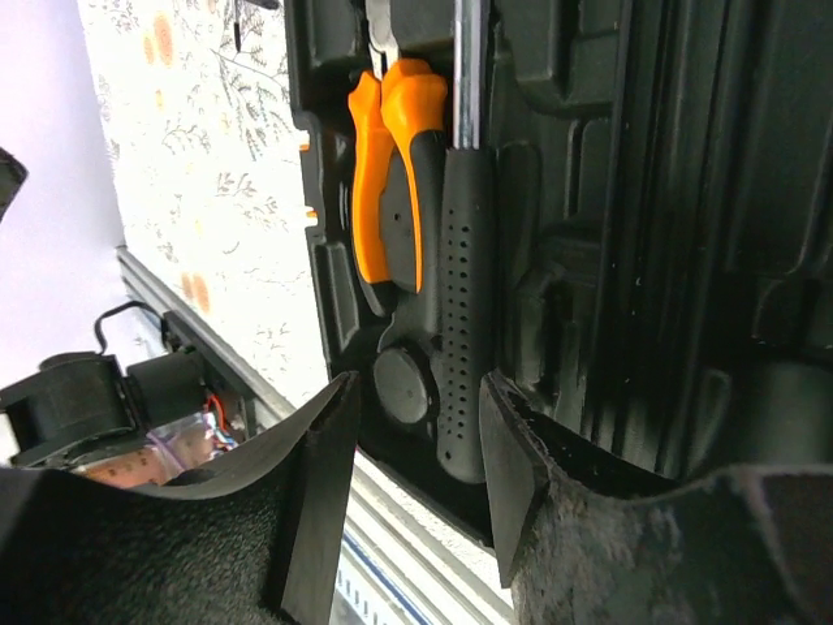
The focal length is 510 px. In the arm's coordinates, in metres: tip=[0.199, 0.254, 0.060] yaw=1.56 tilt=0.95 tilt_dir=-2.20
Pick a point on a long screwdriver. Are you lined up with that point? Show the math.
Long screwdriver: at (470, 253)
Where the gripper would land if it went straight down: (475, 358)
Error right in the picture: about -0.002 m
Error up in the picture: about 0.034 m
Picture right, in the arm's axes = (cos(yaw), sin(yaw)) = (cos(1.56), sin(1.56)) = (0.011, 1.000)
Picture up, in the arm's axes = (-sin(yaw), cos(yaw)) = (-1.000, 0.011)
Move = error right * picture right + error up * picture up = -0.002 * (0.011, 1.000) + 0.034 * (-1.000, 0.011) = (-0.034, -0.002) m
New position = tip + move = (0.199, 0.254) + (-0.034, -0.002) = (0.165, 0.252) m
Distance to move = sqrt((-0.034)^2 + (-0.002)^2) = 0.034 m
Lined up (within 0.02 m)? 0.034 >= 0.02, so no
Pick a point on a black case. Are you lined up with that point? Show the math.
Black case: at (660, 130)
Where the gripper would land if it went straight down: (475, 358)
Error right in the picture: about 0.048 m
Error up in the picture: about 0.070 m
Picture right, in the arm's axes = (cos(yaw), sin(yaw)) = (cos(1.56), sin(1.56)) = (0.011, 1.000)
Picture up, in the arm's axes = (-sin(yaw), cos(yaw)) = (-1.000, 0.011)
Move = error right * picture right + error up * picture up = 0.048 * (0.011, 1.000) + 0.070 * (-1.000, 0.011) = (-0.069, 0.049) m
New position = tip + move = (0.199, 0.254) + (-0.069, 0.049) = (0.130, 0.303) m
Distance to move = sqrt((-0.069)^2 + 0.049^2) = 0.085 m
Lined up (within 0.02 m)? 0.085 >= 0.02, so no
